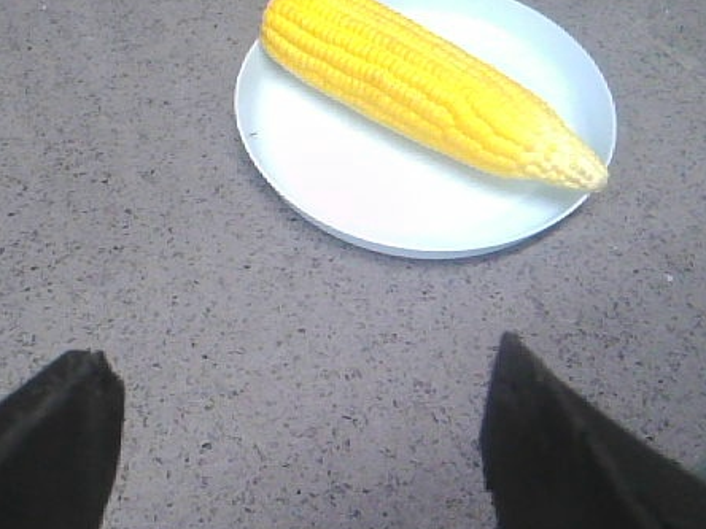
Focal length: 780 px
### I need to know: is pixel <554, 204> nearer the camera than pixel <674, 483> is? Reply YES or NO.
NO

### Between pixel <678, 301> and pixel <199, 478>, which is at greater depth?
That would be pixel <678, 301>.

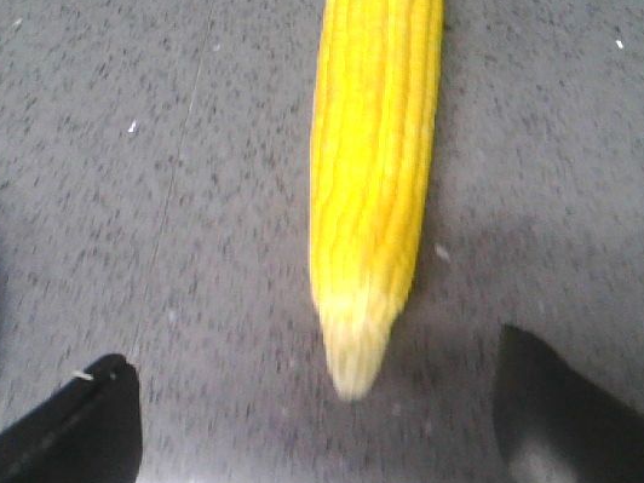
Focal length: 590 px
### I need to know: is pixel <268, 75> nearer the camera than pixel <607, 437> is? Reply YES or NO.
NO

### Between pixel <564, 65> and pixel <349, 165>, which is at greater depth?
That would be pixel <564, 65>.

